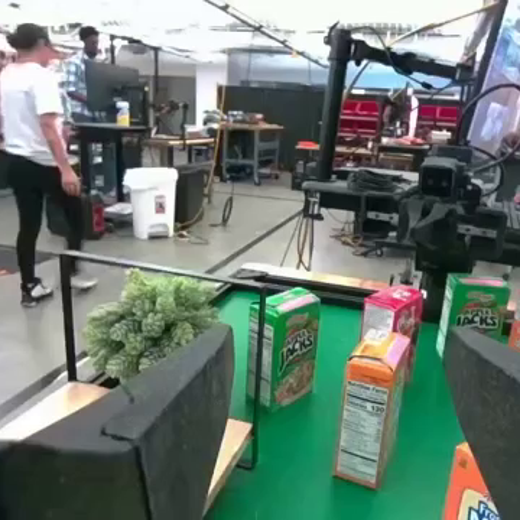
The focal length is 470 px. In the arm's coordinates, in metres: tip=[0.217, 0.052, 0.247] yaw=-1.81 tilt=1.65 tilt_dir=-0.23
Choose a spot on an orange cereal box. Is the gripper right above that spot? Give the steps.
Orange cereal box: pixel (470, 493)
Where the gripper would land: below the image
Error right in the image ≈ 0.104 m
Error up in the image ≈ 0.138 m
Image right, in the arm's axes = (cos(yaw), sin(yaw)) = (cos(-1.81), sin(-1.81)) = (-0.237, -0.972)
Image up, in the arm's axes = (-sin(yaw), cos(yaw)) = (0.972, -0.237)
Move = error right × image right + error up × image up = 0.104 × (-0.237, -0.972) + 0.138 × (0.972, -0.237) = (0.109, -0.134) m
New position = tip + move = (0.217, 0.052) + (0.109, -0.134) = (0.326, -0.082) m
Distance to move = √(0.109² + (-0.134)²) = 0.173 m
Lined up (within 0.02 m)? 0.173 ≥ 0.02, so no
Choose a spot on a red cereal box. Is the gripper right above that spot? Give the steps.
Red cereal box: pixel (392, 311)
Where the gripper would land: below the image
Error right in the image ≈ 0.097 m
Error up in the image ≈ 0.379 m
Image right, in the arm's axes = (cos(yaw), sin(yaw)) = (cos(-1.81), sin(-1.81)) = (-0.237, -0.972)
Image up, in the arm's axes = (-sin(yaw), cos(yaw)) = (0.972, -0.237)
Move = error right × image right + error up × image up = 0.097 × (-0.237, -0.972) + 0.379 × (0.972, -0.237) = (0.345, -0.184) m
New position = tip + move = (0.217, 0.052) + (0.345, -0.184) = (0.562, -0.132) m
Distance to move = √(0.345² + (-0.184)²) = 0.391 m
Lined up (within 0.02 m)? 0.391 ≥ 0.02, so no
